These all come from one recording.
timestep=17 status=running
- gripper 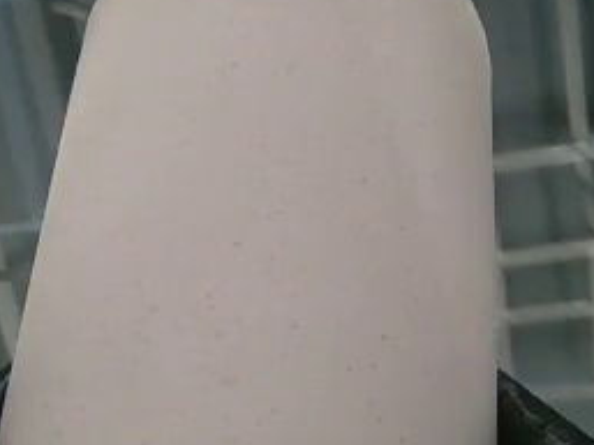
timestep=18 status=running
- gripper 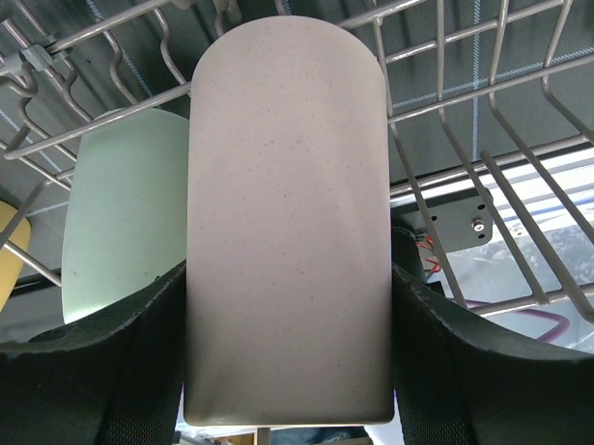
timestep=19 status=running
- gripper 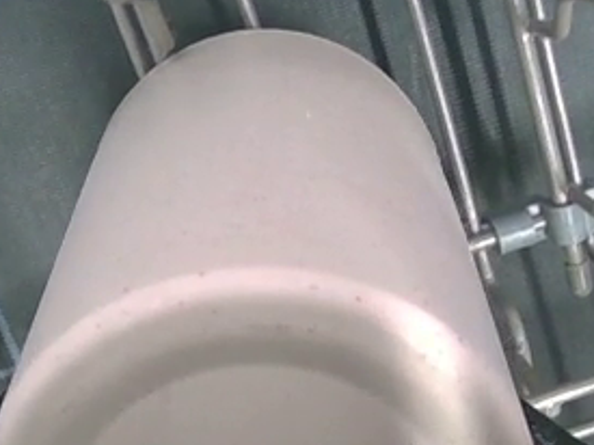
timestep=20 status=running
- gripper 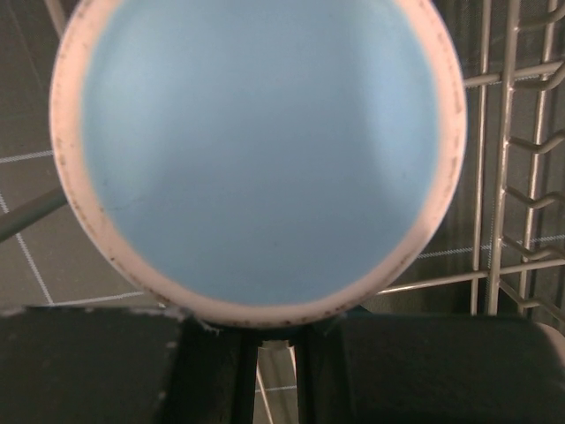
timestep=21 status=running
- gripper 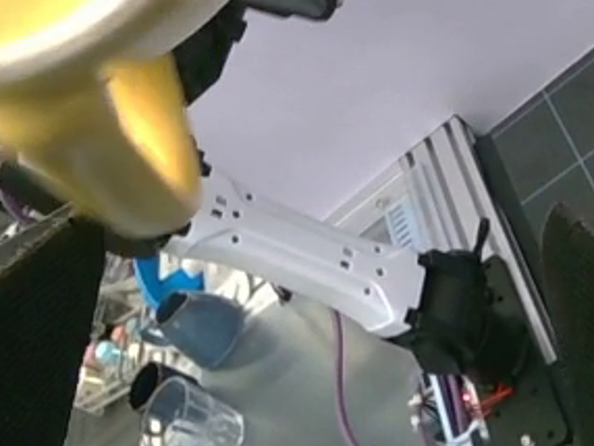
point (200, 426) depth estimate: 96 centimetres
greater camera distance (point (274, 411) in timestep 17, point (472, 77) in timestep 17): Point (472, 77) in timestep 17
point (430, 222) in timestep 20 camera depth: 7 centimetres
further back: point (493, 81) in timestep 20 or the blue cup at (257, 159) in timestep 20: Point (493, 81) in timestep 20
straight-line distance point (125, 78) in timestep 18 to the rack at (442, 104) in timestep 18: 20 centimetres
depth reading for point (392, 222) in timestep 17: 11 centimetres
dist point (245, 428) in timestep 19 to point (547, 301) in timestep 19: 20 centimetres
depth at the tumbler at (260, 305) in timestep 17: 10 centimetres
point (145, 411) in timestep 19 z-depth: 9 centimetres
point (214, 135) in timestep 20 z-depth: 6 centimetres
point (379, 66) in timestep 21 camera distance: 89 centimetres
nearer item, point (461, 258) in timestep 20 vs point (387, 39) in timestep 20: Point (387, 39) in timestep 20
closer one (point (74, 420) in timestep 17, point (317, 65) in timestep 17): Point (74, 420) in timestep 17
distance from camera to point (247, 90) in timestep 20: 7 centimetres
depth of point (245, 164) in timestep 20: 7 centimetres
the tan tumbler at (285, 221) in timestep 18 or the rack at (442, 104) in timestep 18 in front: The tan tumbler
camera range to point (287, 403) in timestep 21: 94 centimetres
